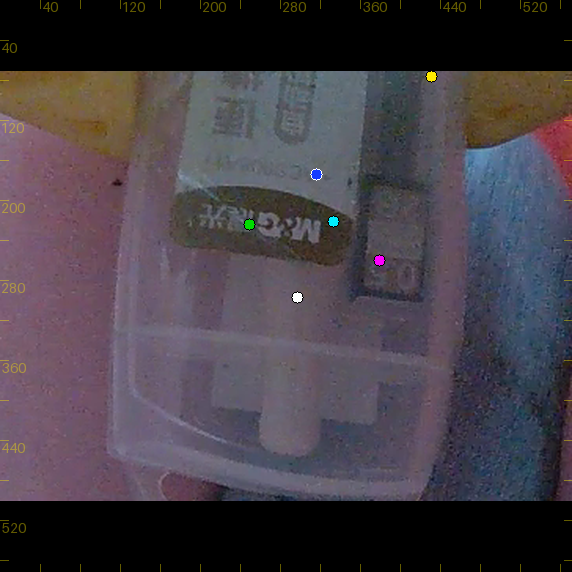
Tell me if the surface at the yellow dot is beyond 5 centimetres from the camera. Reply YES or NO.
YES

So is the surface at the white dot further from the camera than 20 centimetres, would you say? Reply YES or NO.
NO

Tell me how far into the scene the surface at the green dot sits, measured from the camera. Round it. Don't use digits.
eight centimetres

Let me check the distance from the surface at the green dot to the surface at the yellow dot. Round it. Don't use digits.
three centimetres

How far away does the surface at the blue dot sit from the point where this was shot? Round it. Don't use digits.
eight centimetres

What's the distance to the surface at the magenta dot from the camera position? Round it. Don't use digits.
eight centimetres

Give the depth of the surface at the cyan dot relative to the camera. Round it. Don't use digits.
eight centimetres

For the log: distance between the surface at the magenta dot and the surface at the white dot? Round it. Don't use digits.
one centimetre

